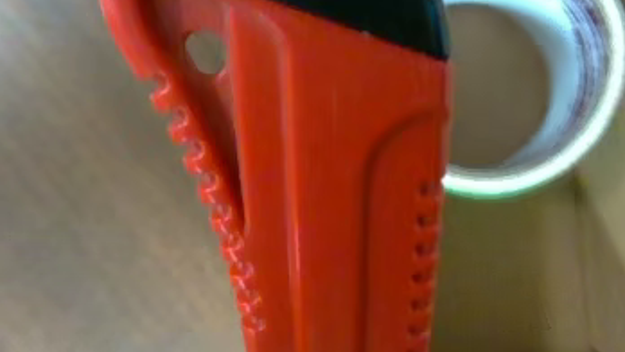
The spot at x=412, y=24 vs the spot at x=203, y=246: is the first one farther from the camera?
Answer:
No.
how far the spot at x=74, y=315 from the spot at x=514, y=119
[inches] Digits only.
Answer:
9.1
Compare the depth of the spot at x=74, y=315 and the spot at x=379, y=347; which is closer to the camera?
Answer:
spot at x=379, y=347
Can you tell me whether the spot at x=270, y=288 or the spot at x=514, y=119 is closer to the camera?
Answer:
spot at x=270, y=288
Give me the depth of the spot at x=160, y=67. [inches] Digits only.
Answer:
2.6
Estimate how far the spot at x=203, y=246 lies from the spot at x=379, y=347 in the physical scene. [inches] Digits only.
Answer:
8.5
